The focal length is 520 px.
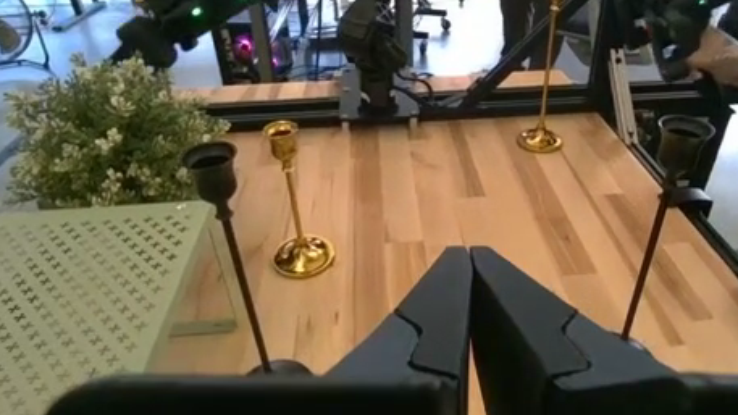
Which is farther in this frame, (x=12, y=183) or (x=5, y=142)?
(x=5, y=142)

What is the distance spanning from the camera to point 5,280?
40.7 centimetres

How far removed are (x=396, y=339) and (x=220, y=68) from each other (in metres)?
3.235

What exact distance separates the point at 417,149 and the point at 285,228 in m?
0.252

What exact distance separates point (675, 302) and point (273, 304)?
0.412 m

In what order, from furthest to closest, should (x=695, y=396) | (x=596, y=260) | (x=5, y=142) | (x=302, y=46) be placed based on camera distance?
(x=302, y=46) → (x=5, y=142) → (x=596, y=260) → (x=695, y=396)

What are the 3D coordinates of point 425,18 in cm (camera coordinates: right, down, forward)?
(42.2, -139.8, 378.2)

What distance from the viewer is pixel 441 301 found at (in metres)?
0.079

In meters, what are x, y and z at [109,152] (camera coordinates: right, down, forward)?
(-0.227, -0.049, 0.483)

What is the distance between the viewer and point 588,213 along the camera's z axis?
2.091ft

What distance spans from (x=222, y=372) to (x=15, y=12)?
4.257 metres

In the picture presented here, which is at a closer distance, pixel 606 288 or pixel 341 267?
pixel 606 288

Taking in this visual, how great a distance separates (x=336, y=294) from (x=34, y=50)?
406.8cm

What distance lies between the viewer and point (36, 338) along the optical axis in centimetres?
35.7

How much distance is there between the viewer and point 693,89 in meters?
0.860

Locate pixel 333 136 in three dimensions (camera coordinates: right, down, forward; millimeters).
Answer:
(-55, -116, 852)

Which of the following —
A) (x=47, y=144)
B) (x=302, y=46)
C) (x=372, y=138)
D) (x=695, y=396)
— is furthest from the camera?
(x=302, y=46)

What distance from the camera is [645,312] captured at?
501 millimetres

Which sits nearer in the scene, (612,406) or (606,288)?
(612,406)

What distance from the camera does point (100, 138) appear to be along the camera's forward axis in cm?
49.7

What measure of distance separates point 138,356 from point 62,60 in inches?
150.11

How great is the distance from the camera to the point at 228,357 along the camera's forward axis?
1.661 ft

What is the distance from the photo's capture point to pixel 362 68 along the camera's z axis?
819 mm
